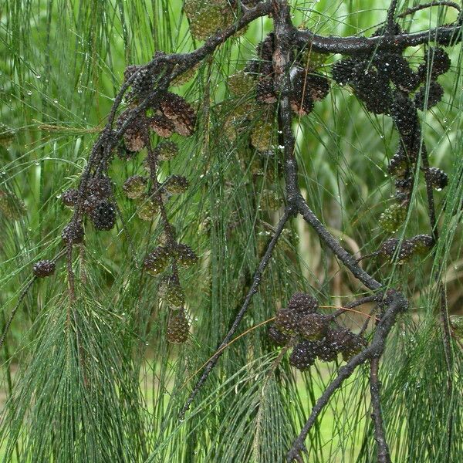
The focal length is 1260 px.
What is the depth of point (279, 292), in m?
0.970
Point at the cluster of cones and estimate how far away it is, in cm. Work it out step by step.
Position in the image: (312, 333)
Edge pixels: (275, 316), (356, 353)
Size in pixels = sqrt((356 - 275)**2 + (353 - 316)**2) = 89 px
Physical size ~ 5.3 cm
Depth = focal length * physical size / size in pixels = 1260 * 5.3 / 89 = 75.0 cm
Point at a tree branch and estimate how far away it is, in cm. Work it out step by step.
Position in the image: (241, 310)
Edge pixels: (181, 417), (289, 213)
Size in pixels = sqrt((289 - 181)**2 + (417 - 213)**2) = 231 px
Physical size ~ 14.8 cm
Depth = focal length * physical size / size in pixels = 1260 * 14.8 / 231 = 80.7 cm
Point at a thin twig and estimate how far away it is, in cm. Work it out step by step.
Position in the image: (351, 366)
Edge pixels: (286, 459), (403, 297)
Size in pixels = sqrt((403 - 286)**2 + (459 - 297)**2) = 200 px
Physical size ~ 11.5 cm
Depth = focal length * physical size / size in pixels = 1260 * 11.5 / 200 = 72.5 cm
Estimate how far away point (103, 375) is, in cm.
78.3
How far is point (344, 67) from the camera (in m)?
0.853
